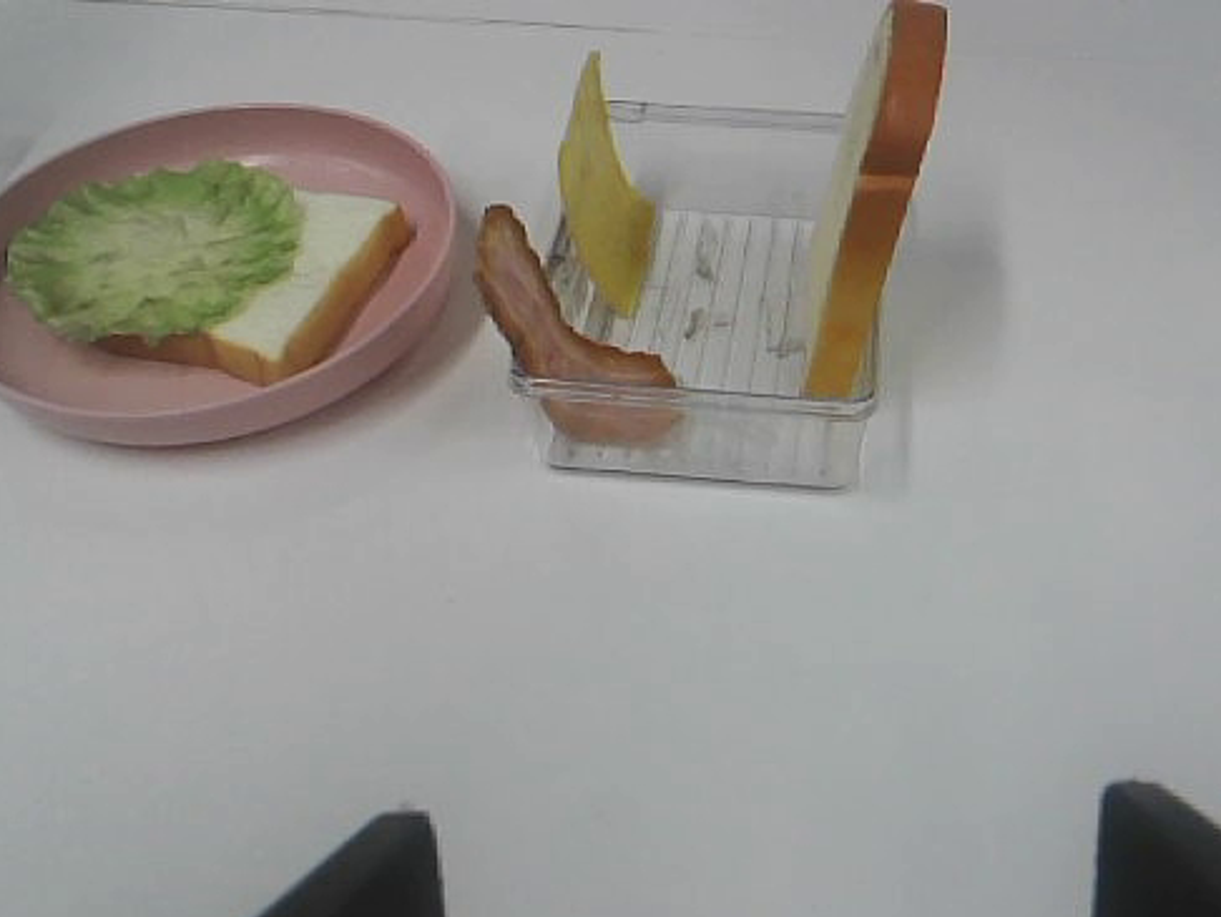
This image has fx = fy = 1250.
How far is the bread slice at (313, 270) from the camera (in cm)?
53.2
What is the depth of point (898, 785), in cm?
39.1
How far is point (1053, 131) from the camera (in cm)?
62.4
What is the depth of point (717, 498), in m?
0.469
